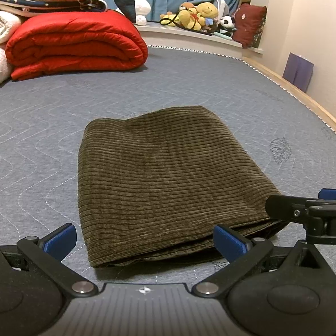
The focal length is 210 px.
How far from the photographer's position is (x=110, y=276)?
234 mm

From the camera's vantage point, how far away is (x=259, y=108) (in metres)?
0.741

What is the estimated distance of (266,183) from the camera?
0.304 metres

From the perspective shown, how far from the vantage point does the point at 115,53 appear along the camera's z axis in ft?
2.397

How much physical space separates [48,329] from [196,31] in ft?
5.362

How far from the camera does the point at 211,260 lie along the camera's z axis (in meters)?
0.276

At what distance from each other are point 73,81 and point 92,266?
0.690 meters

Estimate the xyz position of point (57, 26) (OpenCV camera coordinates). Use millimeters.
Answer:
(-383, -528, 565)

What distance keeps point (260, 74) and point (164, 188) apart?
4.250ft

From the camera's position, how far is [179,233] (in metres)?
0.228

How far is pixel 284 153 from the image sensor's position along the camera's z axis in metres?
0.530

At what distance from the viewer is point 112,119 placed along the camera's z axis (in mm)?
362

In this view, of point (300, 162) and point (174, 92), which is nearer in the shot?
point (300, 162)

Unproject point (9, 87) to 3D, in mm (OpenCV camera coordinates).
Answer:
(-606, -323, 607)

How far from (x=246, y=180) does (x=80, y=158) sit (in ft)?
0.812

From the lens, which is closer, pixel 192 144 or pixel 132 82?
pixel 192 144

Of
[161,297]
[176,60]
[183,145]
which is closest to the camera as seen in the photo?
[161,297]
